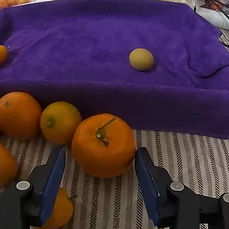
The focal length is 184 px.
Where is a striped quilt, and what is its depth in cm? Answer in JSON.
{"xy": [200, 184], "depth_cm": 11.5}
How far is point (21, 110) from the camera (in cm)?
12.7
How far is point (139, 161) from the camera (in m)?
0.103
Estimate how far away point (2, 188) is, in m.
0.122
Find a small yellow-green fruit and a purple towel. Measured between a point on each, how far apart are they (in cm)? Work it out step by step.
Small yellow-green fruit: pixel (141, 59), depth ≈ 17.8 cm
Purple towel: pixel (84, 42), depth ≈ 23.1 cm
Offset across the image ≈ 7.2 cm
Depth offset = 23.1 − 17.8 = 5.3 cm
Straight-line distance = √(offset across the image² + depth offset²) = √(7.2² + 5.3²) = 8.9 cm
